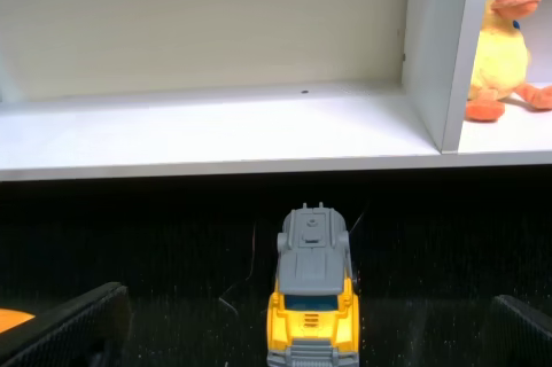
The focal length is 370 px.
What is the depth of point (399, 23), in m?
0.41
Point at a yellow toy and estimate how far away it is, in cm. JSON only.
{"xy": [504, 55], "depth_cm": 32.1}
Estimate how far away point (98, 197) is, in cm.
45.6
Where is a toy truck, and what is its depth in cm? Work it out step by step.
Position in the image: (312, 325)
Edges: (274, 287), (355, 289)
Apparent size = sqrt((355 - 274)^2 + (289 - 287)^2) = 81 px
Actual size: about 4.9 cm
Depth = focal length * actual size / apparent size = 370 * 4.9 / 81 = 22.4 cm
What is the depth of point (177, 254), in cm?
35.5
